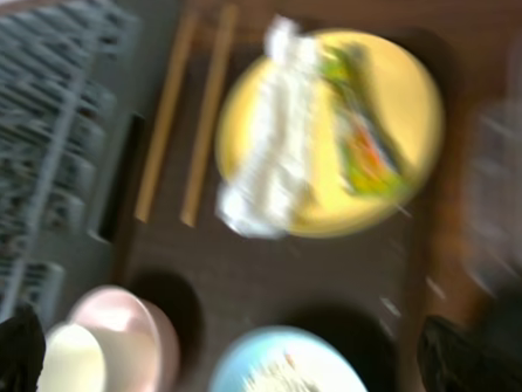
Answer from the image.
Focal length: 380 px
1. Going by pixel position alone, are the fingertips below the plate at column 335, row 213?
Yes.
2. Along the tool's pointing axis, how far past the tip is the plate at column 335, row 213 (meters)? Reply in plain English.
The forward offset of the plate at column 335, row 213 from the gripper's fingertips along the tool axis is 0.214m.
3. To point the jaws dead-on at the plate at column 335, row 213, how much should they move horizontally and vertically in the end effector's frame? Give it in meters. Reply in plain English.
Aligning the claw with the plate at column 335, row 213 in the gripper frame takes 0.089m to the right and 0.064m down.
